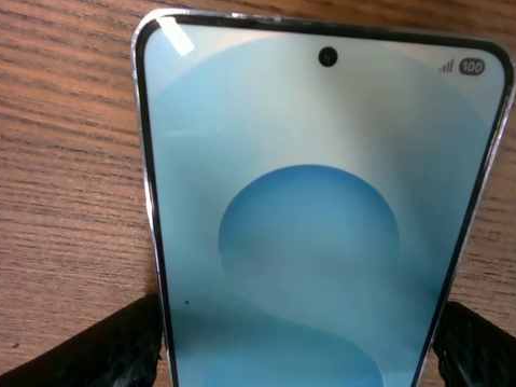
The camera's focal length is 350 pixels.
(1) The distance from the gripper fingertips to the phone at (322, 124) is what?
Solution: 5.5 cm
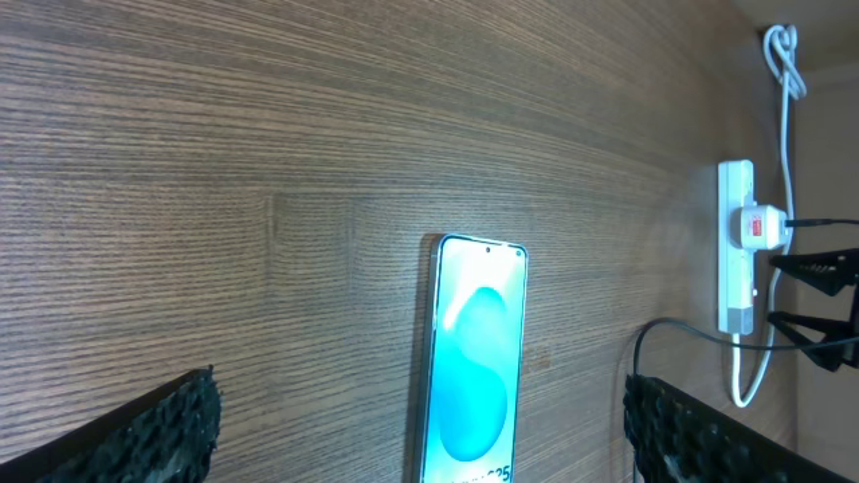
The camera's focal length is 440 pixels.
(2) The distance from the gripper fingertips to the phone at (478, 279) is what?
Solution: 14.7 cm
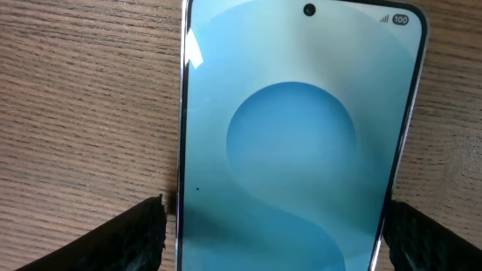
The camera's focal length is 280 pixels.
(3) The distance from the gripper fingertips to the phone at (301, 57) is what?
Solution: 5.2 cm
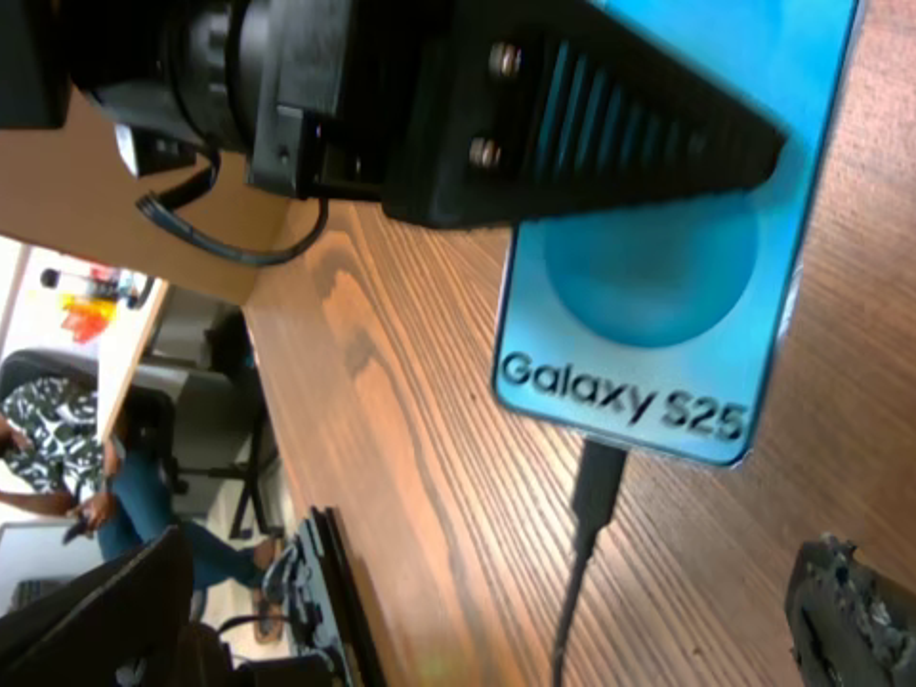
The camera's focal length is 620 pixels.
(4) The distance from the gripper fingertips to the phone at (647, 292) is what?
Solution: 8.3 cm
